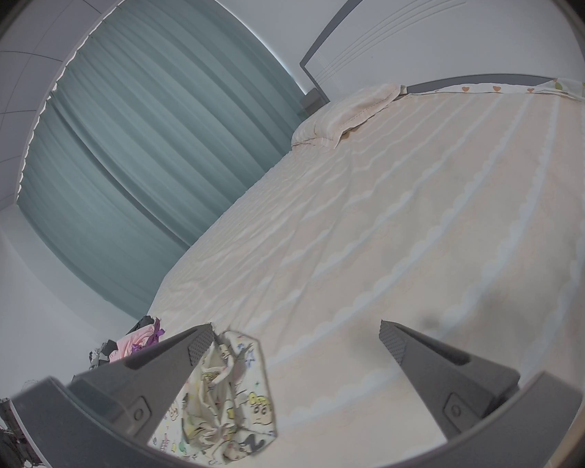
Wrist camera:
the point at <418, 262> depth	16.6 centimeters.
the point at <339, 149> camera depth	54.7 centimeters.
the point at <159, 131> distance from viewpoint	113.4 centimeters.
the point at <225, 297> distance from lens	38.9 centimeters.
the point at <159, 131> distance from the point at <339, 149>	150.0 centimeters.
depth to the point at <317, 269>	26.2 centimeters.
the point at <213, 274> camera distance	53.8 centimeters.
